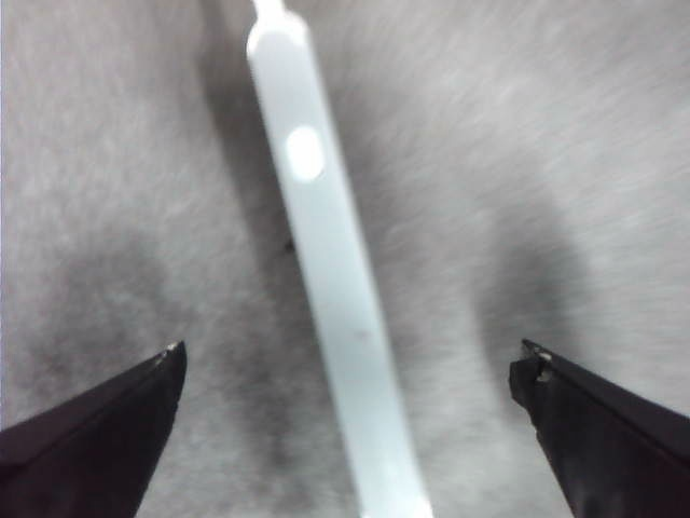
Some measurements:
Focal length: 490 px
[INFO] vertical error from the tool axis to the brush handle near (329, 281), wrist view (metres; count up as positive): +0.01
